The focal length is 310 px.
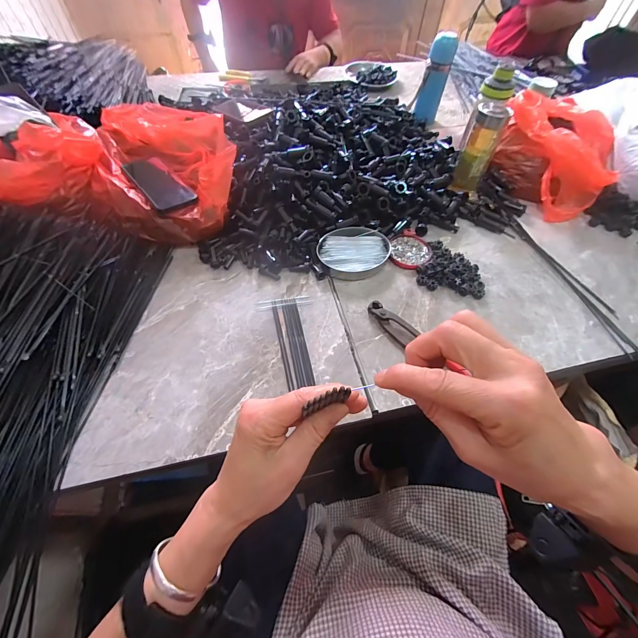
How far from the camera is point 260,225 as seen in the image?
56.0 cm

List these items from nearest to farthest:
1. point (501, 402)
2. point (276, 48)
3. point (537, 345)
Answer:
1. point (501, 402)
2. point (537, 345)
3. point (276, 48)

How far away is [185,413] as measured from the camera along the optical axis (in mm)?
415

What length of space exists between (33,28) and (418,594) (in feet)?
5.40

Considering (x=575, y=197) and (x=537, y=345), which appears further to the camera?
(x=575, y=197)

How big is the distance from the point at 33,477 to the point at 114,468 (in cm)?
7.9

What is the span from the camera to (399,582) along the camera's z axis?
0.43m

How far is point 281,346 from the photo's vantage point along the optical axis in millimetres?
477

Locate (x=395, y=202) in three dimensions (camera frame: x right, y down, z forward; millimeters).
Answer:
(153, -231, 614)

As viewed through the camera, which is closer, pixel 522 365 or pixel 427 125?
pixel 522 365

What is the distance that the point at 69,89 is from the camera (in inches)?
28.64

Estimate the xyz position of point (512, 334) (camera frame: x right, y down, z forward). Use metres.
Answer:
(0.315, 0.025, 0.503)

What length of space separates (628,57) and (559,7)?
27.5cm

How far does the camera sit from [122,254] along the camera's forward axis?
1.670 ft

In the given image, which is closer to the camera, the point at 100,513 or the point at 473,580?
the point at 473,580

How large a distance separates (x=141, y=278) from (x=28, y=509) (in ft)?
1.09

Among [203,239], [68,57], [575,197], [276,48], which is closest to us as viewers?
[203,239]

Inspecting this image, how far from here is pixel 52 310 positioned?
419mm

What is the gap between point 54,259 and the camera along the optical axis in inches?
17.63

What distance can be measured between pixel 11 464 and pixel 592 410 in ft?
3.18

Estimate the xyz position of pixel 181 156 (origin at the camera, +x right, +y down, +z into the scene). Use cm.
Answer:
(-27.6, -32.8, 62.0)

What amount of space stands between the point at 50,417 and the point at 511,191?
2.966 ft

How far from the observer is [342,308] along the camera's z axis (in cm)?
52.1
